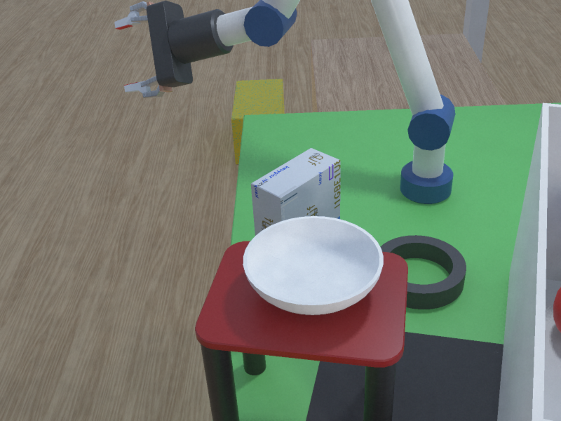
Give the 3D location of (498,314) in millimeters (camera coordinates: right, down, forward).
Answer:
(240, 115, 743)

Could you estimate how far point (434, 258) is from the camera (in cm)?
81.8

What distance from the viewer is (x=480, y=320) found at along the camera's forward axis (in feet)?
2.419

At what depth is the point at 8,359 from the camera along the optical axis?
6.037ft

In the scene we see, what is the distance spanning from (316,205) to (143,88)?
0.391 metres

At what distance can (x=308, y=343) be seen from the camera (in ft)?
1.672

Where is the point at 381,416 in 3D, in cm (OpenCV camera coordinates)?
(8.0, 16.2, 53.0)

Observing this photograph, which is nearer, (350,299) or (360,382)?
(350,299)

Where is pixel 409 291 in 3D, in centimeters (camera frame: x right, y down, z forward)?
(14.2, 8.9, 74.5)

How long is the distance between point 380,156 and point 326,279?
50.3cm

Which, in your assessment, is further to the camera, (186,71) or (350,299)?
(186,71)

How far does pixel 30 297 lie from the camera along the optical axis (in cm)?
204.3

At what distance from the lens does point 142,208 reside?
2.410 metres

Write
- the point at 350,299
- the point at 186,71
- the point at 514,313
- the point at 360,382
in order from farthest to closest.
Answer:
the point at 186,71, the point at 360,382, the point at 514,313, the point at 350,299

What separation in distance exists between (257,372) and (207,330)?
17.8 cm

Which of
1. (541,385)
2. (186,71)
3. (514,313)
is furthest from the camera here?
(186,71)

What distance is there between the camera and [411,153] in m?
1.034

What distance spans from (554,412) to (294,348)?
28.8 cm

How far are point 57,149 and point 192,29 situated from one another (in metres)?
2.056

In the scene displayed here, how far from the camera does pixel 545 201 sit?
535 mm

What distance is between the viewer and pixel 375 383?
0.509m

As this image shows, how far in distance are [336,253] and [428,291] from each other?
203 millimetres
